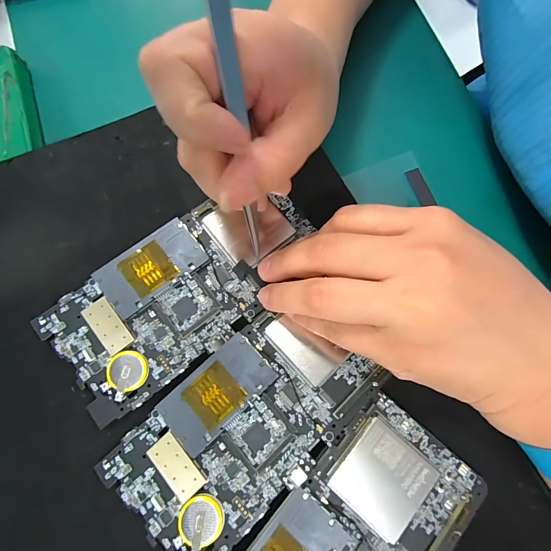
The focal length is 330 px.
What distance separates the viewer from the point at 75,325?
0.573 ft

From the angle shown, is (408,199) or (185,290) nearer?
(185,290)

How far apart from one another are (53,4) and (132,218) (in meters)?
0.215

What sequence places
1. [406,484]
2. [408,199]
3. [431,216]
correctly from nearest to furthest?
[431,216] < [406,484] < [408,199]

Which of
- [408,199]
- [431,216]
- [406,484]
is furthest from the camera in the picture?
[408,199]

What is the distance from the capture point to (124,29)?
0.283 m

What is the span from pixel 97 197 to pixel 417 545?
10.03 inches

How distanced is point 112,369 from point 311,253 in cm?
11.8

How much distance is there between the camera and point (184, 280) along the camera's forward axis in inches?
7.29

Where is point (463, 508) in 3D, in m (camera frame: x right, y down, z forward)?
(0.091, 0.113, 0.157)

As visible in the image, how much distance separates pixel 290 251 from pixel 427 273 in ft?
0.213

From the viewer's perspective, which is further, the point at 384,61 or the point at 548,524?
the point at 384,61

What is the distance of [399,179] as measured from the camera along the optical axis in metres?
0.216

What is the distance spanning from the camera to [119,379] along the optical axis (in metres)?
0.167

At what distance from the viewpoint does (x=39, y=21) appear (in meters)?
0.264

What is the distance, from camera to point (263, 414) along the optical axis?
0.168 m

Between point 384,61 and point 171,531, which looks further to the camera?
point 384,61

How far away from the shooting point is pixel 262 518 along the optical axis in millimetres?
152

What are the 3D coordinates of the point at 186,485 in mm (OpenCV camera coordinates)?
(-42, 99, 154)

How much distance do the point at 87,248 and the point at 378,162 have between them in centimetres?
19.1

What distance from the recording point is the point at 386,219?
0.148m

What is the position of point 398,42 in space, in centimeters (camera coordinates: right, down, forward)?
(8.6, -16.3, 22.8)
